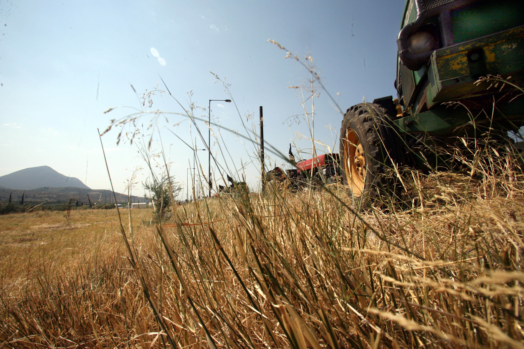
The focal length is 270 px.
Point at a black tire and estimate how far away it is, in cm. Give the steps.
Position in the image: (368, 151)
Opposite edges: (367, 103), (368, 201)
Size in the image = sqrt((368 - 367)^2 + (201 - 103)^2) = 98 px
Actual size ≈ 98.3 cm
Distance = focal length * actual size / size in the image = 270 * 98.3 / 98 = 270.8 cm
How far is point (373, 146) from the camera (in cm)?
266.6
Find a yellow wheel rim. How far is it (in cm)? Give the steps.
Position in the image: (354, 162)
Opposite edges: (350, 128), (358, 195)
Size in the image = sqrt((358 - 350)^2 + (195 - 128)^2) = 67 px
Actual size ≈ 84.2 cm
Distance = focal length * actual size / size in the image = 270 * 84.2 / 67 = 339.3 cm
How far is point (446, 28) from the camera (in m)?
2.46
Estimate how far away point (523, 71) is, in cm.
200.0
